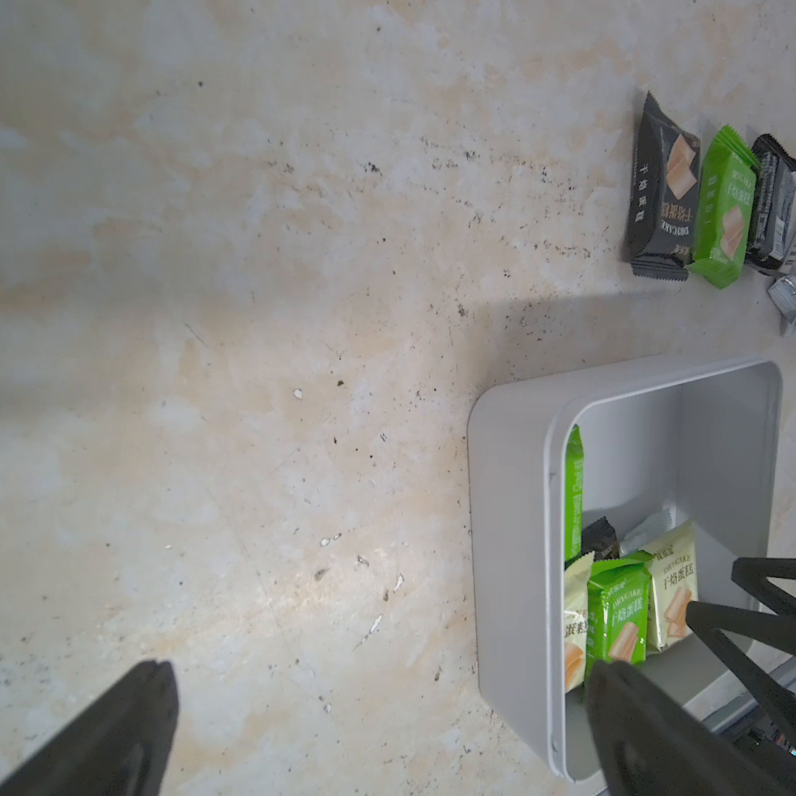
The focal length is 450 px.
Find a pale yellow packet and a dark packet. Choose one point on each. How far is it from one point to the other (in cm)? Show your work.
Pale yellow packet: at (581, 568), depth ≈ 23.8 cm
Dark packet: at (661, 208), depth ≈ 25.1 cm
Offset across the image ≈ 19.2 cm
Depth offset = 25.1 − 23.8 = 1.3 cm
Straight-line distance = √(offset across the image² + depth offset²) = √(19.2² + 1.3²) = 19.2 cm
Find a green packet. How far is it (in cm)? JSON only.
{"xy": [731, 167], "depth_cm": 28.0}
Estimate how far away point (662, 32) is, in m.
0.26
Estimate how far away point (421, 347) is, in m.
0.21
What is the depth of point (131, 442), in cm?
16.1
